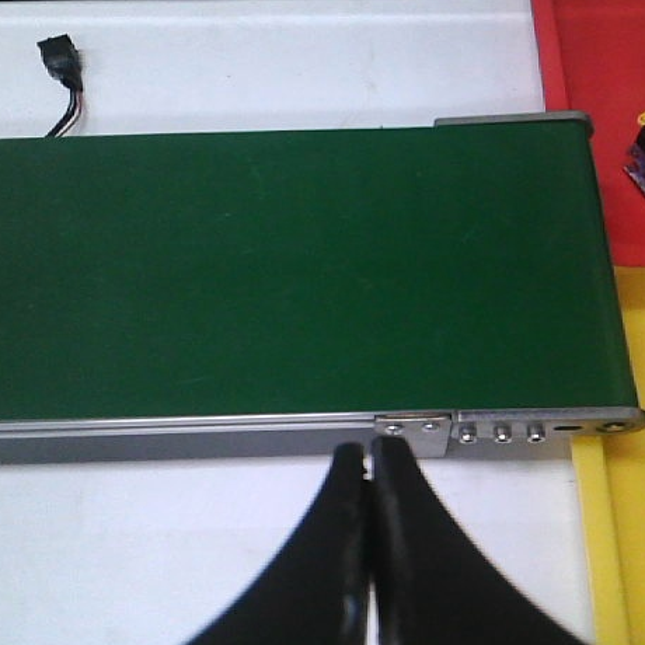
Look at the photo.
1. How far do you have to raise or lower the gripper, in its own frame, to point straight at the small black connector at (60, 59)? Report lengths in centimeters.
up 6.2 cm
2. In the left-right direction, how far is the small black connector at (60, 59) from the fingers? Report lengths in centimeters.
left 20.4 cm
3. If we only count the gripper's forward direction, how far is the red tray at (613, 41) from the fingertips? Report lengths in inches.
15.6 in
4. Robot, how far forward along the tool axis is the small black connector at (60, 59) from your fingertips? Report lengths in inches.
14.9 in
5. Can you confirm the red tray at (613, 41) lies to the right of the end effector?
yes
